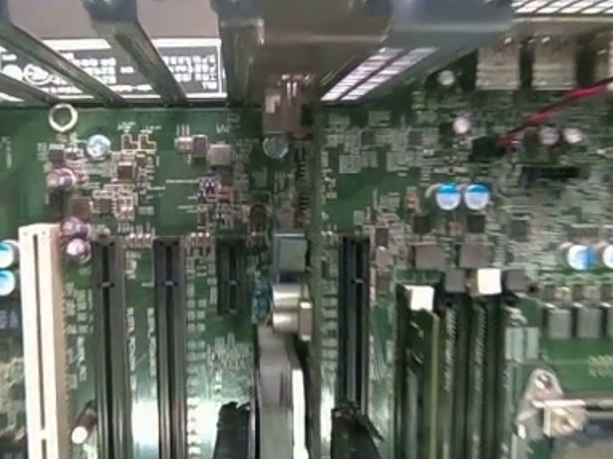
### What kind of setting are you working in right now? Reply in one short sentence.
I am looking into the inside of a computer, over its circuit board.

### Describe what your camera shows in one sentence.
A green circuit board fills the view, with black slots and one cream slot, small electronic components, a red wire at the upper right, and blurry metal parts along the top.

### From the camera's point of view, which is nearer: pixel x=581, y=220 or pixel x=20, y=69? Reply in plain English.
Closer: pixel x=20, y=69

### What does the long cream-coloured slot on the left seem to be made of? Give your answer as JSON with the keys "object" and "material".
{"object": "long cream-coloured slot", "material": "plastic"}

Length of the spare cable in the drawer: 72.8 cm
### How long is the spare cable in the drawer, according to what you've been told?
72.8 cm

